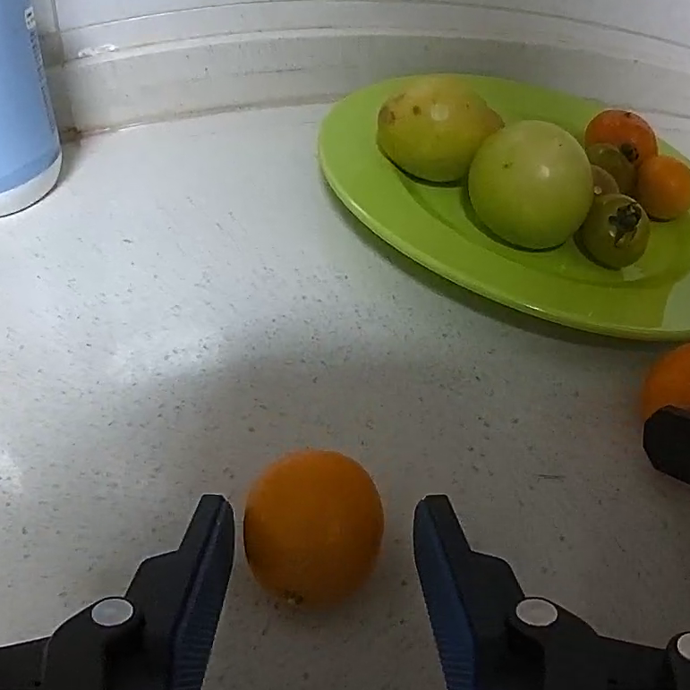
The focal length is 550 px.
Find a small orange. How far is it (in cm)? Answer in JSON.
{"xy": [311, 511], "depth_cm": 10.9}
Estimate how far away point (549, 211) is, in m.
0.18
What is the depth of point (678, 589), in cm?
12.4
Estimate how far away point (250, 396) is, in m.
0.16
